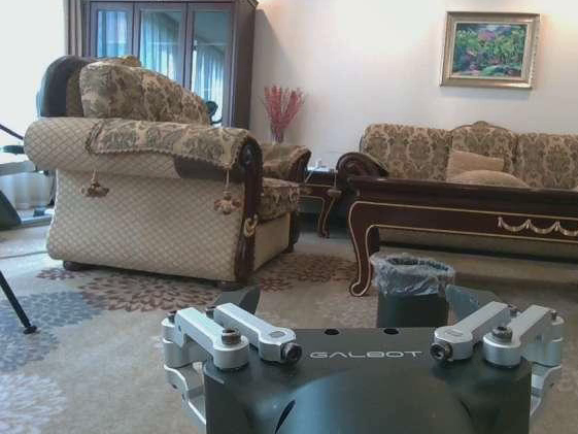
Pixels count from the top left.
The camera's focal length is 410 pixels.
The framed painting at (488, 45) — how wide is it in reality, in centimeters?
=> My estimate is 78.2 cm.
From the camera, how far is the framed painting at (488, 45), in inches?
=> The framed painting at (488, 45) sits about 142.0 in away.
